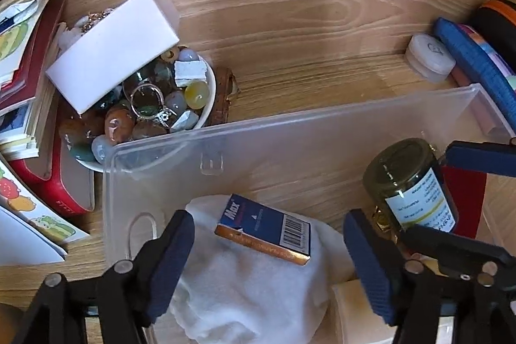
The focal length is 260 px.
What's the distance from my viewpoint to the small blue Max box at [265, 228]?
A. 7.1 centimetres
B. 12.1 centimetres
B
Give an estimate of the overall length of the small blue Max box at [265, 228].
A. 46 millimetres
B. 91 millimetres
A
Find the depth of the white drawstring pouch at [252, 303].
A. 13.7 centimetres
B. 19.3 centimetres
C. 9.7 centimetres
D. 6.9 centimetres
C
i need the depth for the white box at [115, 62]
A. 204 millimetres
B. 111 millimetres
B
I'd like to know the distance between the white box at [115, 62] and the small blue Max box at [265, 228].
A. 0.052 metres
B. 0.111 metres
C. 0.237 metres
B
